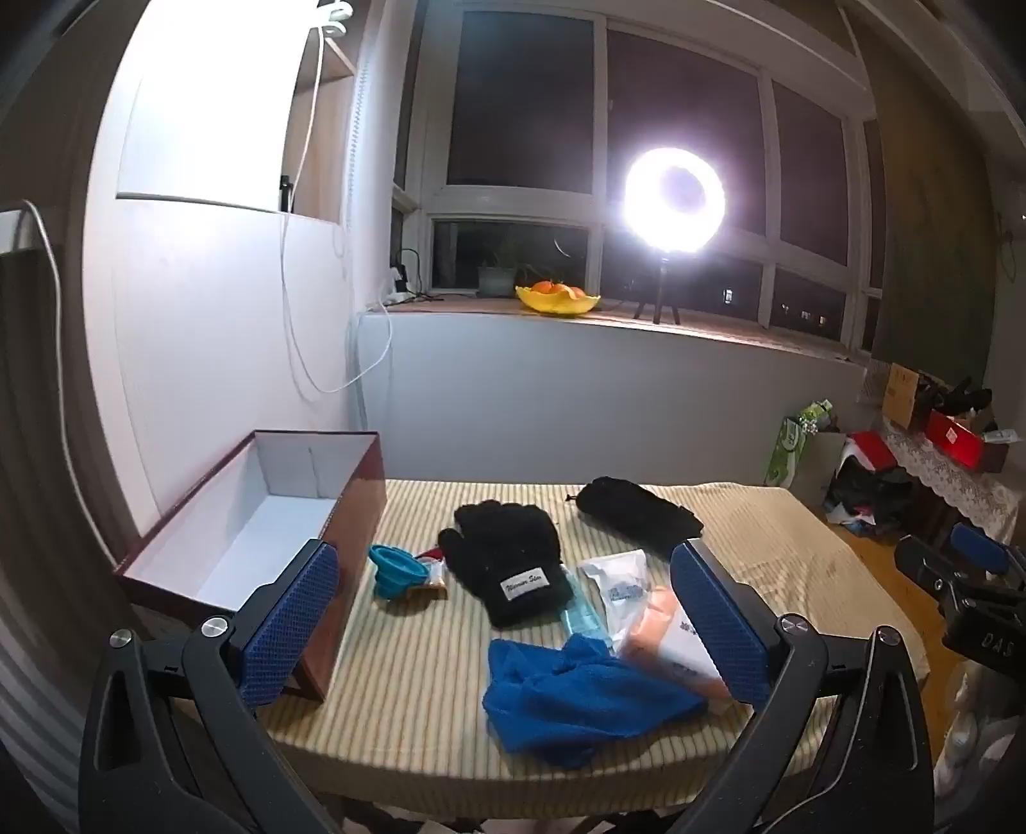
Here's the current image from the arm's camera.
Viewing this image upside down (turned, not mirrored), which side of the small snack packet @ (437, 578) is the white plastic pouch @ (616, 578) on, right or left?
left
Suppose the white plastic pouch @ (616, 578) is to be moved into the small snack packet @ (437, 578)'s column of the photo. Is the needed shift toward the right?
no
